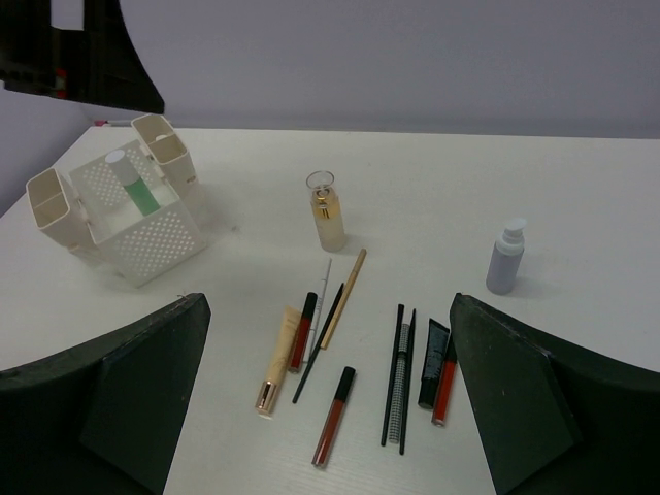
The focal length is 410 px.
Question: In the camera image, which one lacks the other on its left side: the gold bottle at pixel (328, 212) or the lilac bottle at pixel (504, 258)?
Answer: The gold bottle.

Question: Tapping the gold bottle at pixel (328, 212) on its left side as the camera sees it: will that move the gold bottle at pixel (328, 212) away from the lilac bottle at pixel (504, 258)?
Answer: No.

